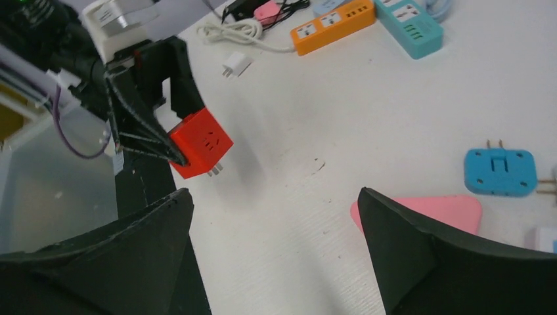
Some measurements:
how far do I still have to push forward to be even with the red cube adapter at (201, 140)
14.7 centimeters.

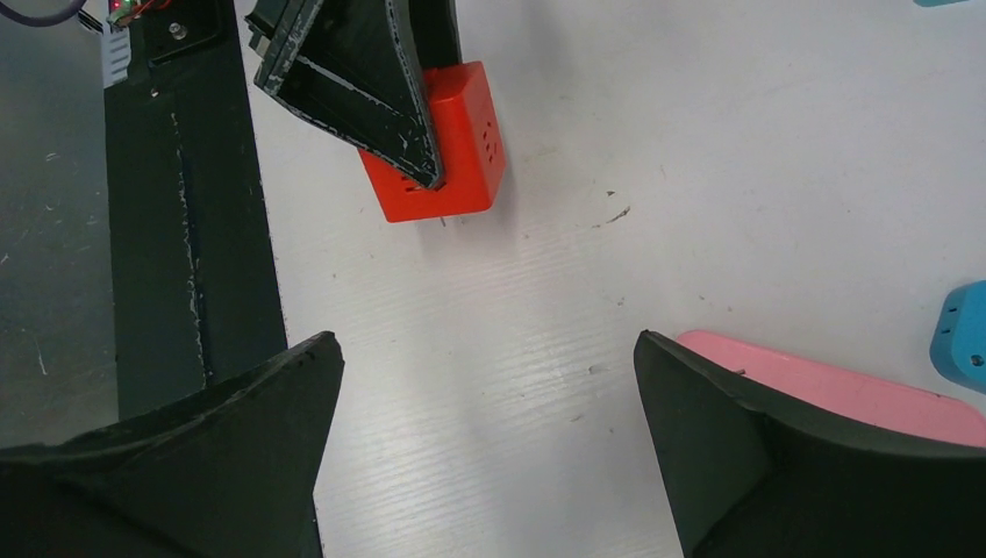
how far do I still have to push forward to be even with the red cube socket
12.2 centimeters.

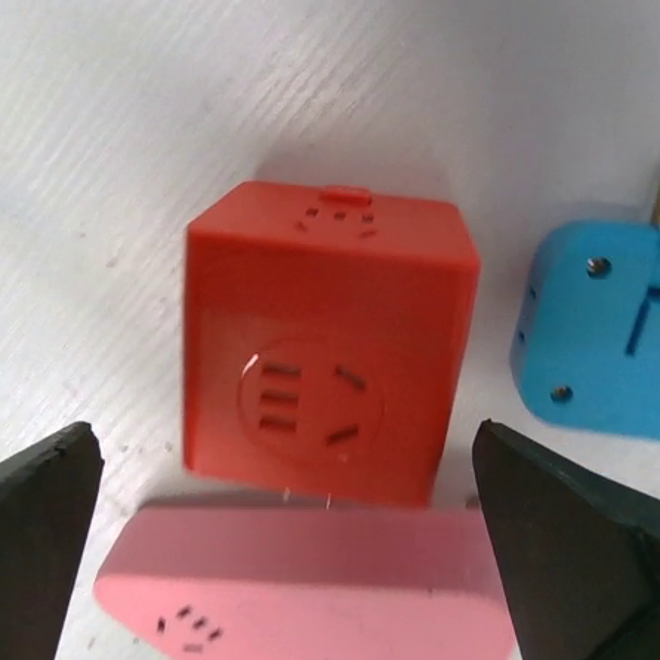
how far do I still have to push forward to be even with the red cube socket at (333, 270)
0.9 centimeters.

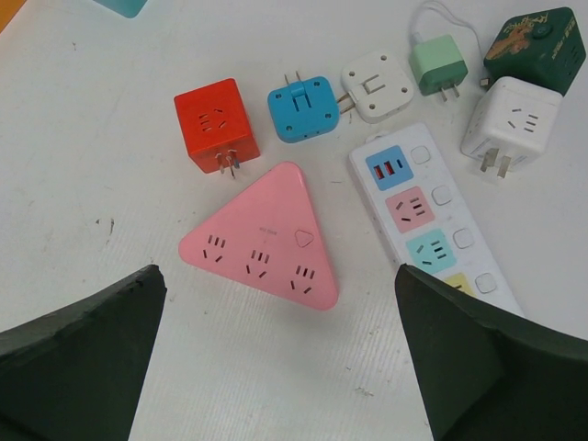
how far do I still have to push forward to be even with the pink triangular socket at (258, 243)
12.8 centimeters.

